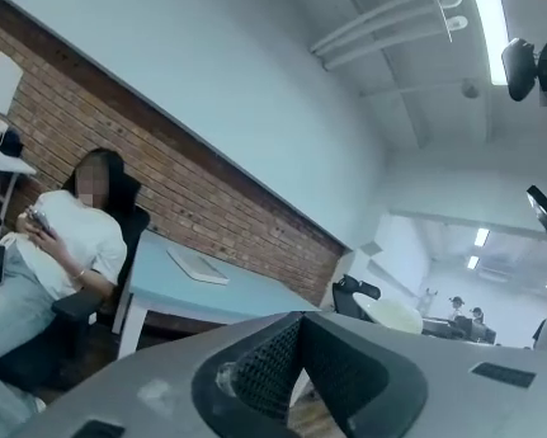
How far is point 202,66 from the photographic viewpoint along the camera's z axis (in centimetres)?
103.3

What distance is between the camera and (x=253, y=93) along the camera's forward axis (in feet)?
4.136

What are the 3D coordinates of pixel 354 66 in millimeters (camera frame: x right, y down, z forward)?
(834, -1666, 1639)

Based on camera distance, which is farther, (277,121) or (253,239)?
(253,239)

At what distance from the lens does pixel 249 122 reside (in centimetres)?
129.4

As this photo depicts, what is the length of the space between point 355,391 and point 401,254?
411.9cm

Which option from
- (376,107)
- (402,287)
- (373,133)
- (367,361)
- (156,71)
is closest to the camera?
(367,361)

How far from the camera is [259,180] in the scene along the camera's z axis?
1.435 m

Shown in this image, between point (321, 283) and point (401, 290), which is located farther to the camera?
point (401, 290)

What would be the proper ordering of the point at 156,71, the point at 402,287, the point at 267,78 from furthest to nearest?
the point at 402,287
the point at 267,78
the point at 156,71

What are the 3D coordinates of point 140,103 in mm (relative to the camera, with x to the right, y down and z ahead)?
(-856, -719, 999)

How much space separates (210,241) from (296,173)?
2.918ft

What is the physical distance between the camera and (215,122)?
45.96 inches

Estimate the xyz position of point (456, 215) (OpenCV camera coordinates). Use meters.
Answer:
(1.980, -0.045, 1.555)

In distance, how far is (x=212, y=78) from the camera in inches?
42.82

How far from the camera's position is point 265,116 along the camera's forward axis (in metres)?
1.354

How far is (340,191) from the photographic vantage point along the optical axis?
1970mm

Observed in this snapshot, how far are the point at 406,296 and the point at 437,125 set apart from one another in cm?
442.7

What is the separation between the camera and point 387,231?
2.326m

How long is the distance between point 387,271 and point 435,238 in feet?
8.298

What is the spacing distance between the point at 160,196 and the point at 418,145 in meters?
2.956

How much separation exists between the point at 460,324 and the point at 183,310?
723 mm

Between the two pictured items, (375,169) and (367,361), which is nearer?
(367,361)
